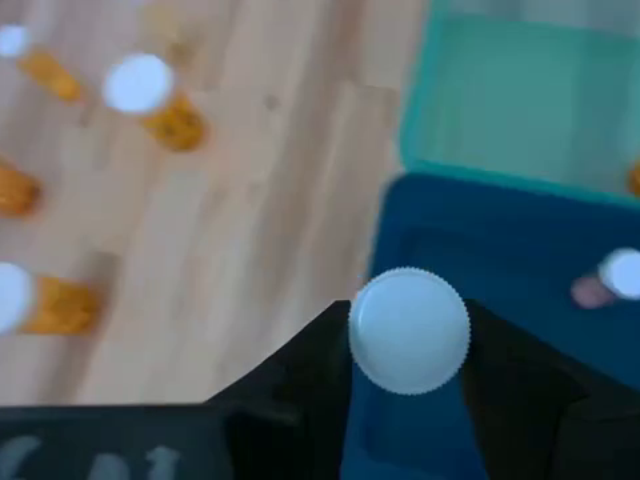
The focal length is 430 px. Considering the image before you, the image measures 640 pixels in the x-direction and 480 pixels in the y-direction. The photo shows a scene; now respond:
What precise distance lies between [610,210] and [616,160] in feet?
0.290

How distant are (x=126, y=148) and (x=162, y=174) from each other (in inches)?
1.61

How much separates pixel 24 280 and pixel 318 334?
0.255 meters

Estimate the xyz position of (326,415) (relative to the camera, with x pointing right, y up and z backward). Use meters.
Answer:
(0.001, -0.029, -0.070)

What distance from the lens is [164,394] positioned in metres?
0.306

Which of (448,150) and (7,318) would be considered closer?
(7,318)

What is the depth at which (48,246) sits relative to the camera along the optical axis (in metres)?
0.352

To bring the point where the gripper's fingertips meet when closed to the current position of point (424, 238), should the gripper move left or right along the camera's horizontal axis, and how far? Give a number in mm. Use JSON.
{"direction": "right", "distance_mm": 54}

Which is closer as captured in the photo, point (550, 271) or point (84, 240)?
point (550, 271)

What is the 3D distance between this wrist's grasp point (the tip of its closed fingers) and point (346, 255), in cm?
20.2

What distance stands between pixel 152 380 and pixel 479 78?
33.1cm

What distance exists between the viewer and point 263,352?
0.302 meters

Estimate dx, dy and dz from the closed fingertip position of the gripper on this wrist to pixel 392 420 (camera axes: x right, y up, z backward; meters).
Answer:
(0.027, -0.097, -0.168)

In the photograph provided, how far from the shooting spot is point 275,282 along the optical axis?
1.029ft

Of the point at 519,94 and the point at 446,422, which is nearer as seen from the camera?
the point at 446,422

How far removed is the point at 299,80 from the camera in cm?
35.6

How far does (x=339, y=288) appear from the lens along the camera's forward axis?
0.305m

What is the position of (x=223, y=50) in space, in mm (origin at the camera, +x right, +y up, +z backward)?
(-81, 161, -376)

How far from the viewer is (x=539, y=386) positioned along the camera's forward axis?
0.061 meters

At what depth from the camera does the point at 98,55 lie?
39.7cm

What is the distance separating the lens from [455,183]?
248mm

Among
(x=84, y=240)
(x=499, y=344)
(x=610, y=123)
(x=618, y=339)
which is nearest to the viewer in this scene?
(x=499, y=344)

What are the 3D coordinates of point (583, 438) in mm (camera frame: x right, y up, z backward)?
(32, -24, -50)

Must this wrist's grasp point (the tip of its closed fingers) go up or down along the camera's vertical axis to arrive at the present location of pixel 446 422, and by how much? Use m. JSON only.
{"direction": "down", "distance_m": 0.097}

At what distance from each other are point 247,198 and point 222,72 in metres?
0.117

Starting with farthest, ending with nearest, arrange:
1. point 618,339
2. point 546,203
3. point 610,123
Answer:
1. point 610,123
2. point 618,339
3. point 546,203

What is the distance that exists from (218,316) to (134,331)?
0.062 meters
